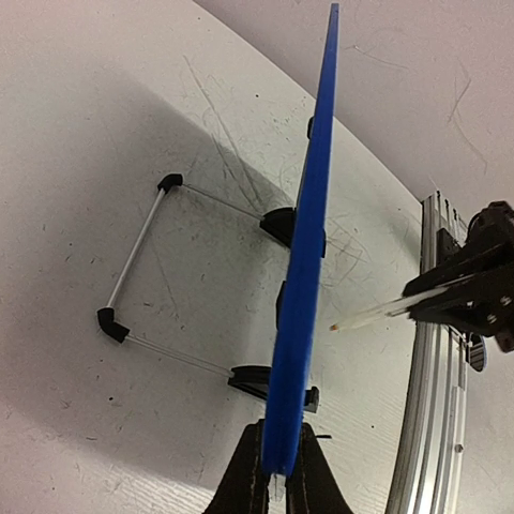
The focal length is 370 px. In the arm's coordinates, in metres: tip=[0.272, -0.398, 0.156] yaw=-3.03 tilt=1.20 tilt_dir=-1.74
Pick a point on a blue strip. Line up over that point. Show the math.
Blue strip: pixel (284, 404)
Where the gripper would land: (140, 456)
Offset right in the picture ≈ -0.024 m (measured in the arm's xy plane; from this camera angle, the point appears right of the landing spot)
Offset up in the picture ≈ -0.002 m
Picture right, in the arm's axes = (cos(yaw), sin(yaw)) = (cos(-3.03), sin(-3.03)) = (-0.994, -0.111)
Picture up, in the arm's axes = (-sin(yaw), cos(yaw)) = (0.111, -0.994)
Move = offset right × picture right + offset up × picture up = -0.024 × (-0.994, -0.111) + (-0.002) × (0.111, -0.994) = (0.024, 0.005) m
New position = tip + move = (0.272, -0.398) + (0.024, 0.005) = (0.296, -0.393) m
Length of the move = √(0.024² + 0.005²) = 0.025 m
Lined up to begin with (within 0.02 m)? 0.025 ≥ 0.02, so no
